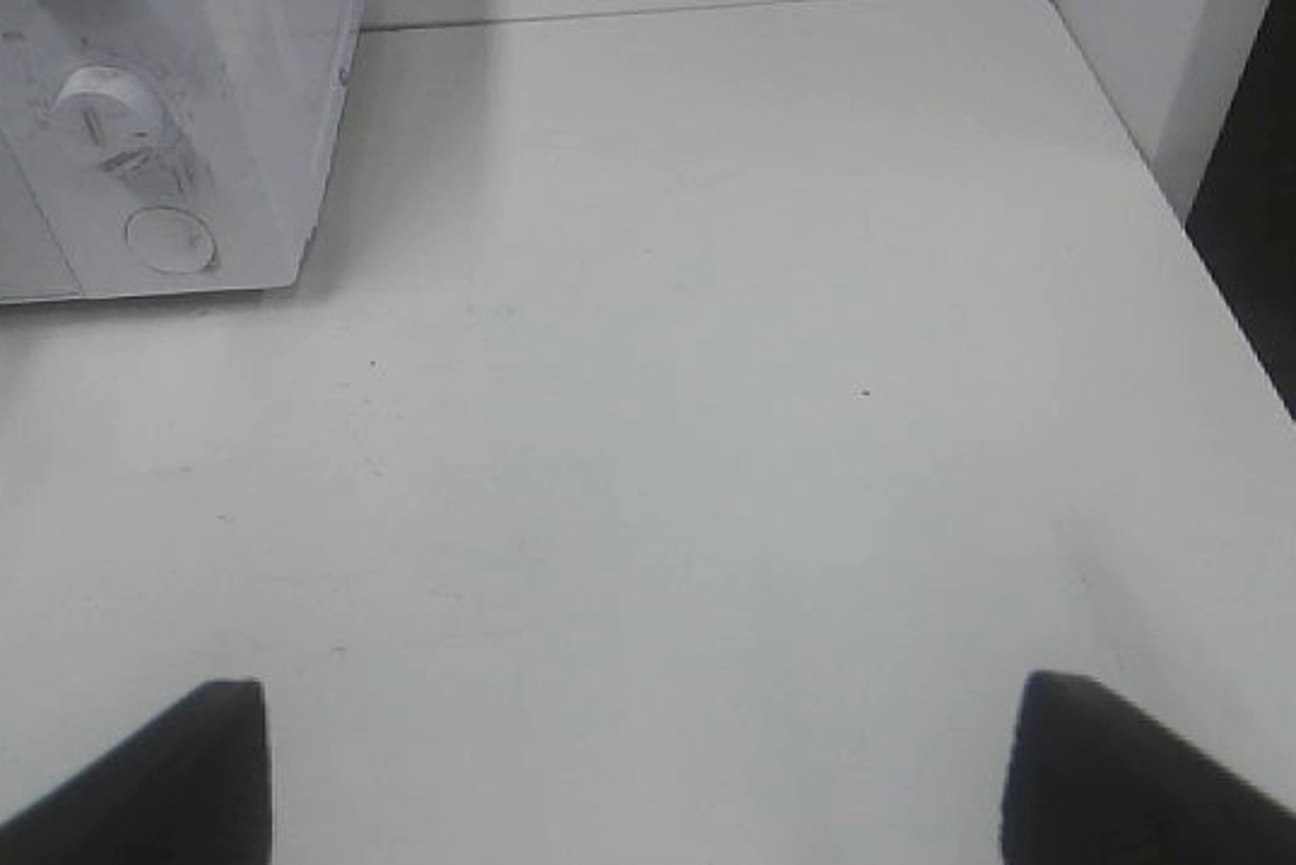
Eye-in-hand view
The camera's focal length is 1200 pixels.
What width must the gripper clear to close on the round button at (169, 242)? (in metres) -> About 0.035 metres across.
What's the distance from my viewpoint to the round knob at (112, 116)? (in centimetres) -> The camera is 44.2 centimetres from the round knob at (112, 116).
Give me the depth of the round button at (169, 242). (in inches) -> Somewhere near 19.9 inches.
